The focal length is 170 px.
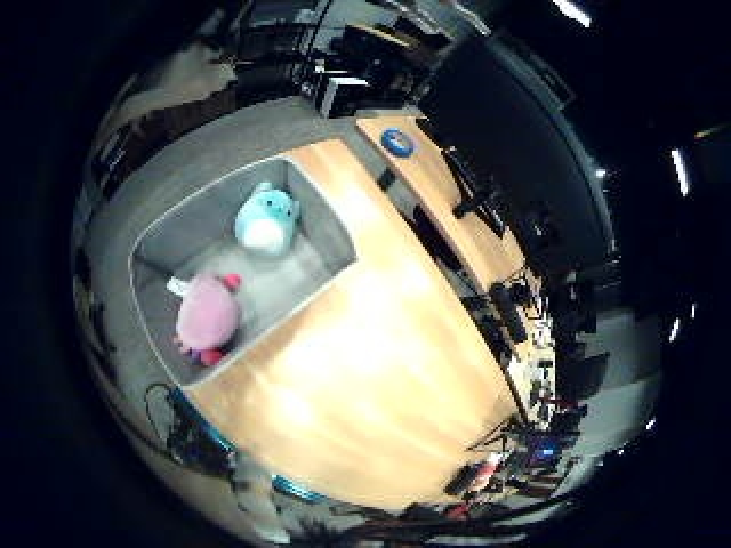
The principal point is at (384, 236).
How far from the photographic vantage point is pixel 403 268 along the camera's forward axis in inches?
18.70

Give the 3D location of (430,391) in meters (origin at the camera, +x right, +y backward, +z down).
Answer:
(0.144, -0.396, 0.401)

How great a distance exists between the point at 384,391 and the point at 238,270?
436mm

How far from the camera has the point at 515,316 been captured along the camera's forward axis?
18.94 inches

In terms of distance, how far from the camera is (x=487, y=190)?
470mm

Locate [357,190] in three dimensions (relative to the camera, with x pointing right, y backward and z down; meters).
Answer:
(-0.069, -0.485, -0.183)

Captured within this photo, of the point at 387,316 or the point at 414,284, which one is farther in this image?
the point at 414,284

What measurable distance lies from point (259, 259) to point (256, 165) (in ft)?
0.62

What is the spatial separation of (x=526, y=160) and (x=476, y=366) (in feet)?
2.30

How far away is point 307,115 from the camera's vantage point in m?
1.40

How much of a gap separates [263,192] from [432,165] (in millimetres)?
576

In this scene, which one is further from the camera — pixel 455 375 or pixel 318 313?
pixel 455 375

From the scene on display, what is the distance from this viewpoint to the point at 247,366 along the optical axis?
24.8cm

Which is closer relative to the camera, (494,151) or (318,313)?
(318,313)

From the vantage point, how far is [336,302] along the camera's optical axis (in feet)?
1.22

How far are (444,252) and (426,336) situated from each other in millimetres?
601

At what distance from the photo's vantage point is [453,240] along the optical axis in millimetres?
510

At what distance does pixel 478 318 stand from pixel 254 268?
5.418 feet

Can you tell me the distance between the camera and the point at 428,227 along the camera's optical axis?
3.096 feet

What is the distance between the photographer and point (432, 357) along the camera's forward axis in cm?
43.2

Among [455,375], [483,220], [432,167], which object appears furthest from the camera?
[483,220]

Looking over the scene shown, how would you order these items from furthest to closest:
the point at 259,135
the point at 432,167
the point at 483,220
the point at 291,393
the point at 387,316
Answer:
1. the point at 259,135
2. the point at 483,220
3. the point at 432,167
4. the point at 387,316
5. the point at 291,393

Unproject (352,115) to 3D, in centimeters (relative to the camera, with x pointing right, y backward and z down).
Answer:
(-32.8, -166.2, -162.5)
